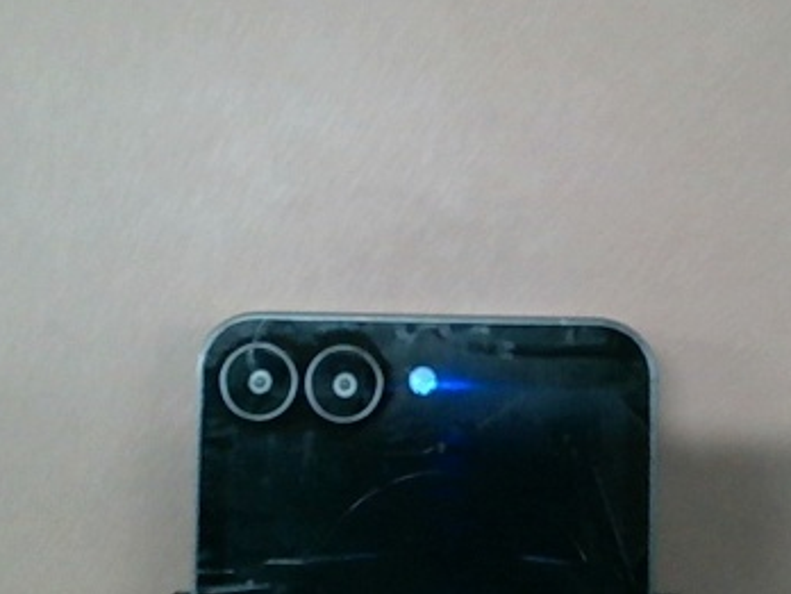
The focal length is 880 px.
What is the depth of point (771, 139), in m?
0.158
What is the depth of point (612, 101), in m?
0.158
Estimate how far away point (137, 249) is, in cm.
16.0
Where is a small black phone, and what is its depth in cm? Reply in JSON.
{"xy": [423, 586], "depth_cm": 14.3}
